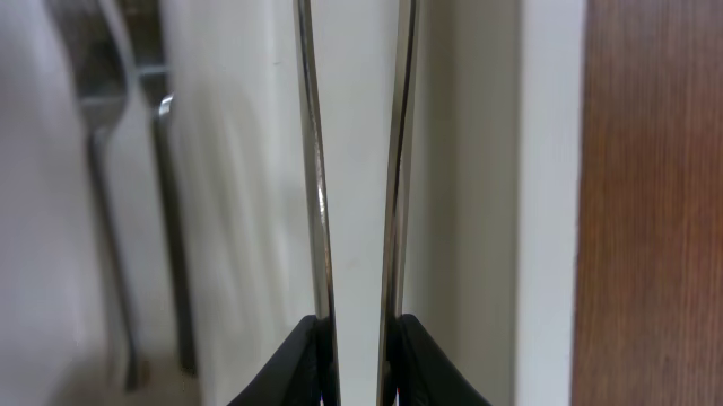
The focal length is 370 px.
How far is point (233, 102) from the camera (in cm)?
15.4
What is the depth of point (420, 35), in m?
0.142
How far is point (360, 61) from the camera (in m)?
0.147
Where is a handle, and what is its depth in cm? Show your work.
Location: (162, 114)
Opposite edges: (161, 100), (185, 371)
Size in pixels = √((185 − 161)² + (371 − 100)²) = 272 px
Physical size ≈ 12.5 cm
Depth = focal length × physical size ÷ size in pixels = 370 × 12.5 ÷ 272 = 17.0 cm
